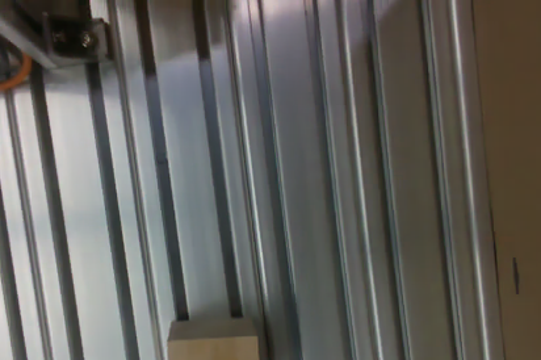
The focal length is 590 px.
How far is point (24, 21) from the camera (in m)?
0.34
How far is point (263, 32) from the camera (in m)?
0.42
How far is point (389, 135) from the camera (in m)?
0.43
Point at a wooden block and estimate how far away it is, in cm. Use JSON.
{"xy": [213, 343], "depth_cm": 37.9}
